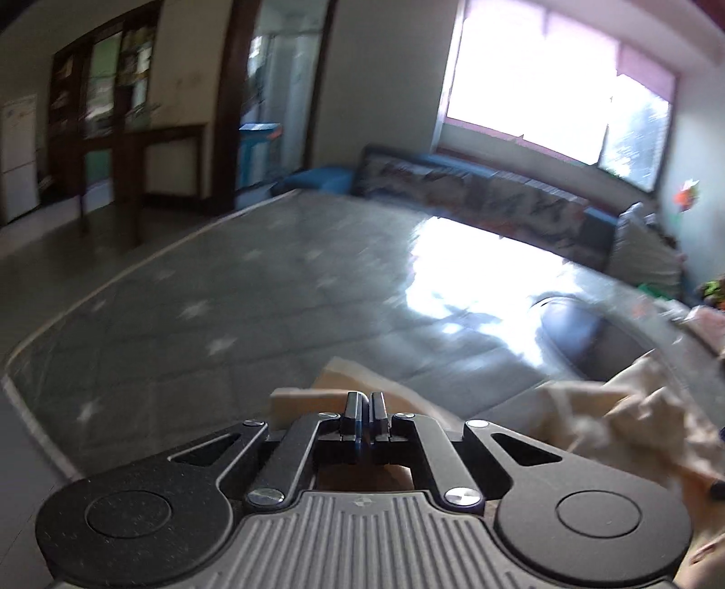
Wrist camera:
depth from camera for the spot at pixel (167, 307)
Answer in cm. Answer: 29.0 cm or so.
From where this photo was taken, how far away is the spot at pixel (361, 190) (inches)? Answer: Looks like 70.9 in.
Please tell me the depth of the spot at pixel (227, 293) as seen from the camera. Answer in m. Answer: It's roughly 0.327 m from the lens.
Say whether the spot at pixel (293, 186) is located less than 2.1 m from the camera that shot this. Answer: Yes
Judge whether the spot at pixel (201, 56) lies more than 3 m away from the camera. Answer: No
